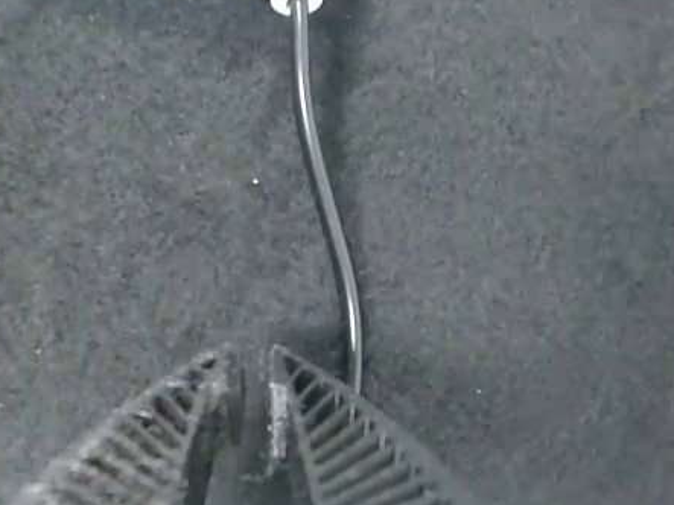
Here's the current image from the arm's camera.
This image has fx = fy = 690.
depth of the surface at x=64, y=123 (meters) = 0.138
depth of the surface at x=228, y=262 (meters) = 0.140
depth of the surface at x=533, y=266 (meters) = 0.148
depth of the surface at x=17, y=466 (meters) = 0.130
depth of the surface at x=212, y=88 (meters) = 0.143
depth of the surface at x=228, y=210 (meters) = 0.141
